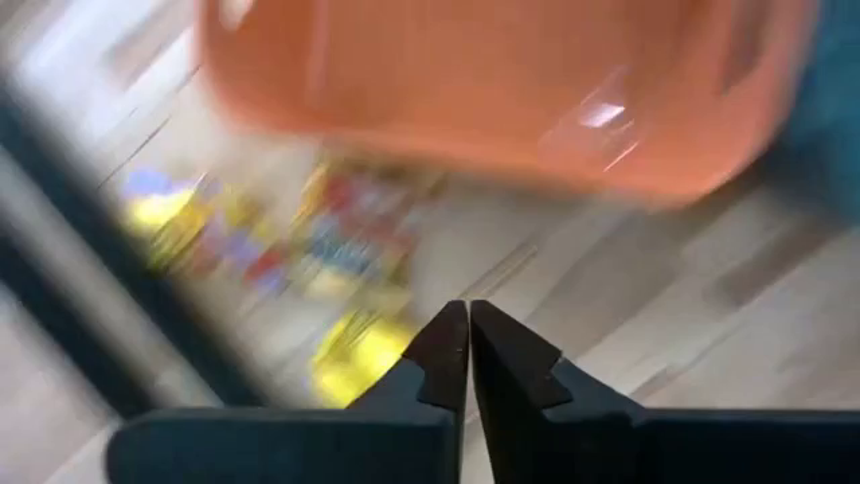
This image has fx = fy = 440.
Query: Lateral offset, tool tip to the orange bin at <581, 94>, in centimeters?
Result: Right by 6.3 centimeters.
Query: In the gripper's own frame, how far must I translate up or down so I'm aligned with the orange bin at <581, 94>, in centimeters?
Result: Up by 5.2 centimeters.
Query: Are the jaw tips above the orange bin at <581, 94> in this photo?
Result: No.
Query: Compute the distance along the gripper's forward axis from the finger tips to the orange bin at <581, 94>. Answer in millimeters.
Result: 132 millimeters.
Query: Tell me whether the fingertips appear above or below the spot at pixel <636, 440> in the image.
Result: Above.
